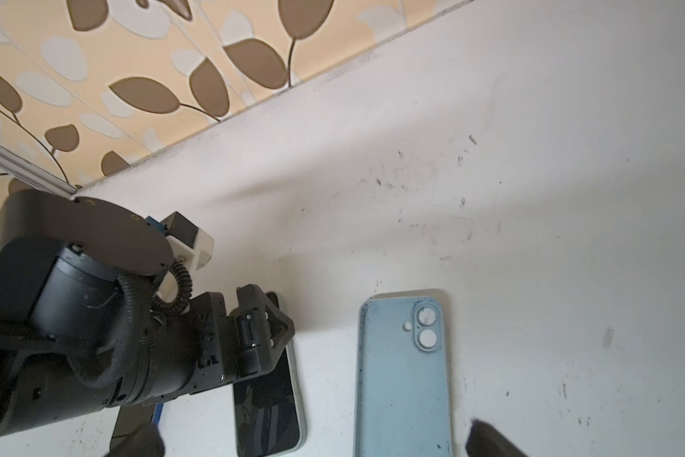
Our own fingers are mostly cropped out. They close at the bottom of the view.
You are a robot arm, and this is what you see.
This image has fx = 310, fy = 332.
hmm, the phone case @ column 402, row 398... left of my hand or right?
For the phone case @ column 402, row 398, it's right.
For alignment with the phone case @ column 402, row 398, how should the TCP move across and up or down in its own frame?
Go 0.074 metres right and 0.115 metres down.
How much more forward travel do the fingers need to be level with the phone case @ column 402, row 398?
0.120 metres.
